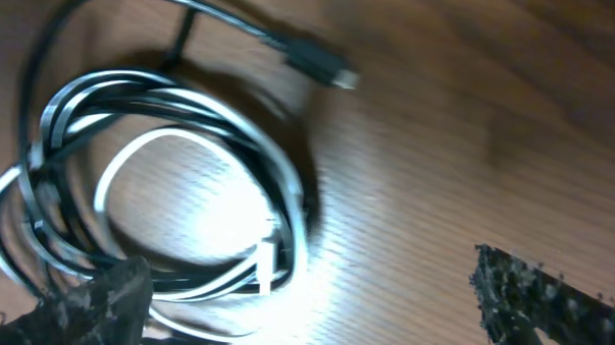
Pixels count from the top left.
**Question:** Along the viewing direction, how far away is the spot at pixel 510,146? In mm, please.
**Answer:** 120 mm, roughly.

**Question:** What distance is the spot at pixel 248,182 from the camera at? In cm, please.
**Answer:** Depth: 14.2 cm.

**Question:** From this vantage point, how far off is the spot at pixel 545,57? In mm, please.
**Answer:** Roughly 110 mm from the viewpoint.

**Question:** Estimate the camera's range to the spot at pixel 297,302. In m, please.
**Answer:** Roughly 0.156 m from the viewpoint.

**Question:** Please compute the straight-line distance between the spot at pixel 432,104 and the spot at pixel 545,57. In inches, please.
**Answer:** approx 1.5 in

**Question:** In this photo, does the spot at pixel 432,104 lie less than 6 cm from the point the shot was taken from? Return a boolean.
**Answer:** False

